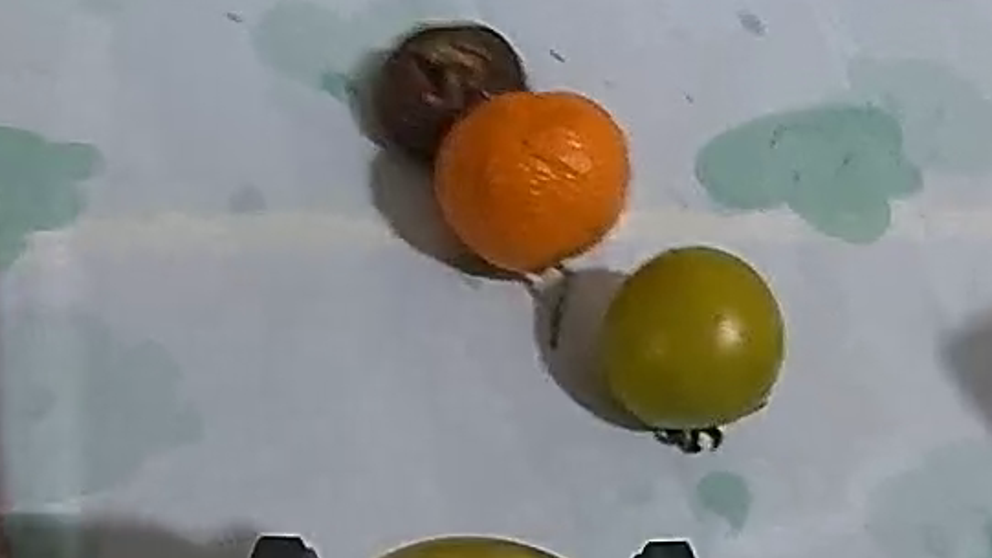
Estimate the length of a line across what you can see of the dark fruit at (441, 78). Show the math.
Physical span ~ 3.7 cm
Edge pixels: (372, 135), (498, 33)
Span in pixels = sqrt((498 - 372)**2 + (135 - 33)**2) = 162 px
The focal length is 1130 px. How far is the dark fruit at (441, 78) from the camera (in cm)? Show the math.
Depth = focal length * physical span / span in pixels = 1130 * 3.7 / 162 = 25.8 cm
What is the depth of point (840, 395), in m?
0.242
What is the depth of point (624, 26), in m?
0.300
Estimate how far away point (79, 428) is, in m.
0.208
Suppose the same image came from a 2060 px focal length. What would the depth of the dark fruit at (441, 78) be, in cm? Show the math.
Depth = focal length * physical span / span in pixels = 2060 * 3.7 / 162 = 47.0 cm
